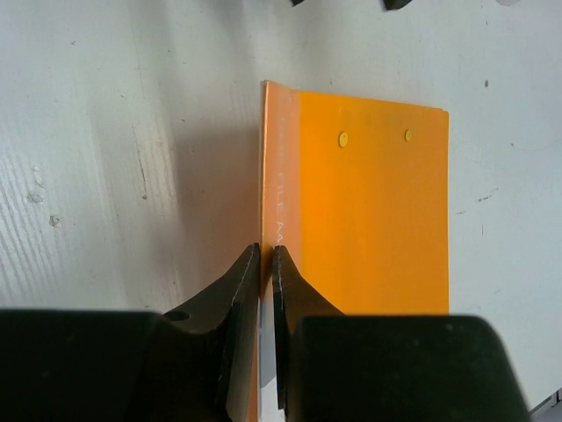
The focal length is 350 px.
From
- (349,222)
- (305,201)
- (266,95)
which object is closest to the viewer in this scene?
(266,95)

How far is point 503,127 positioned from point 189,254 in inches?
13.11

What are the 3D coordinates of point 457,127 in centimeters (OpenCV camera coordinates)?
(16.3, -8.3, 31.7)

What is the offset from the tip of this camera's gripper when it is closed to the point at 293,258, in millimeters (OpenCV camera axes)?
(12, 3, 7)

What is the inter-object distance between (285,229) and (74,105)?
0.137 m

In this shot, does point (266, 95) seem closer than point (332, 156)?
Yes

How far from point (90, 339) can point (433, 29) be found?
34.8 cm

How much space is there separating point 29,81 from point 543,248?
0.502m

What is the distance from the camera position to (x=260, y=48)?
0.749 feet

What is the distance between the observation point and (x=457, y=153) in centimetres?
32.0

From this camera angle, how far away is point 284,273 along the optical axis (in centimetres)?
11.0

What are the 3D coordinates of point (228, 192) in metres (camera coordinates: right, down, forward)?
(-0.035, -0.015, 0.227)

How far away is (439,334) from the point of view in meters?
0.032

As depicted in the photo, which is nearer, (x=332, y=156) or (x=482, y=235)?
(x=332, y=156)

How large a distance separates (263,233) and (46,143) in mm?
134

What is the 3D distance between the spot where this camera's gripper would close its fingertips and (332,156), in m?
0.062

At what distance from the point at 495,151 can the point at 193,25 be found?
30.7 cm

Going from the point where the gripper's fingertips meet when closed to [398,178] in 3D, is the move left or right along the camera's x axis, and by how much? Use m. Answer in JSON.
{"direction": "right", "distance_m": 0.079}

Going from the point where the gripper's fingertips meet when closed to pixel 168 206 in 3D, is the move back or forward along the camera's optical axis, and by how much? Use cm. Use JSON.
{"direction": "forward", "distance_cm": 6.1}

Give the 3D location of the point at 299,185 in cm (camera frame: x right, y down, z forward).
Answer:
(0.8, -1.4, 15.3)

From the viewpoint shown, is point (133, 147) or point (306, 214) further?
point (133, 147)

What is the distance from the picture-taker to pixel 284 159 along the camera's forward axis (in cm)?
14.2

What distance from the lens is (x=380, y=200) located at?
0.662 feet

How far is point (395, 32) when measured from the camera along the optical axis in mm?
277

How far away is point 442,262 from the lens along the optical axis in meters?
0.253

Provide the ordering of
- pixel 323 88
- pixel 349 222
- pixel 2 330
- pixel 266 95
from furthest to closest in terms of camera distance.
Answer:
pixel 323 88, pixel 349 222, pixel 266 95, pixel 2 330

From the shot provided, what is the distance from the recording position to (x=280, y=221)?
0.471 feet
